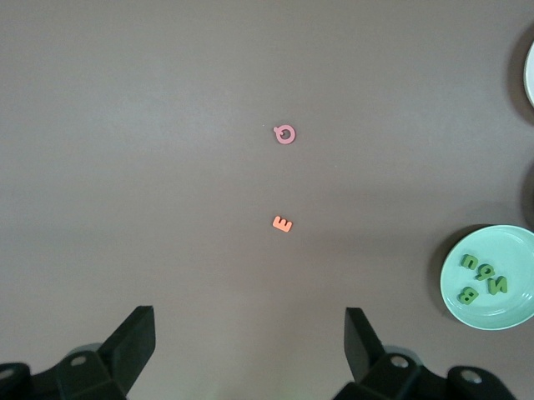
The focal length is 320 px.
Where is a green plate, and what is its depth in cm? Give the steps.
Pixel: (499, 250)
Edge pixels: (487, 227), (487, 329)
Size in pixels = 329 - 227 = 102 px
Physical size ≈ 19.2 cm
Depth = focal length × physical size / size in pixels = 320 × 19.2 / 102 = 60.2 cm
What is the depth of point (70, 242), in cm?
61.6
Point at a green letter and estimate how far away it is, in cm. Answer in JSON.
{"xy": [468, 295], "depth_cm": 59.3}
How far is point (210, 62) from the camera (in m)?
0.553
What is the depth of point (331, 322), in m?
0.624
